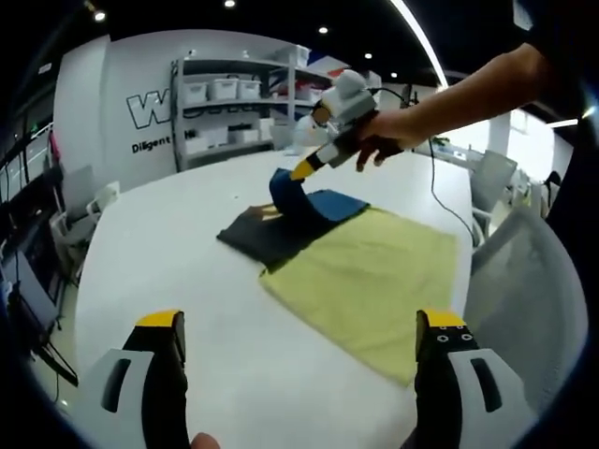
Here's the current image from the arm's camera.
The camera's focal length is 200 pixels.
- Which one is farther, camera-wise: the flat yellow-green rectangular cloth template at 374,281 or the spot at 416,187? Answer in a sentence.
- Comparing the spot at 416,187 and the flat yellow-green rectangular cloth template at 374,281, the more distant object is the spot at 416,187.
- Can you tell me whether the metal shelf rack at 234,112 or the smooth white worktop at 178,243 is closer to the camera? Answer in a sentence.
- Of the smooth white worktop at 178,243 and the metal shelf rack at 234,112, the one nearer the lens is the smooth white worktop.
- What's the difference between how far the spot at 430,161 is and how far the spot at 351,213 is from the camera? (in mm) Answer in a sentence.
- The extra depth of the spot at 430,161 over the spot at 351,213 is 915 mm.
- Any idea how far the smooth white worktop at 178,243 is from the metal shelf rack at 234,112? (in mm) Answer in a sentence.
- The smooth white worktop at 178,243 and the metal shelf rack at 234,112 sit about 2785 mm from each other.
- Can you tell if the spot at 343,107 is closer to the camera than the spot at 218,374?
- no
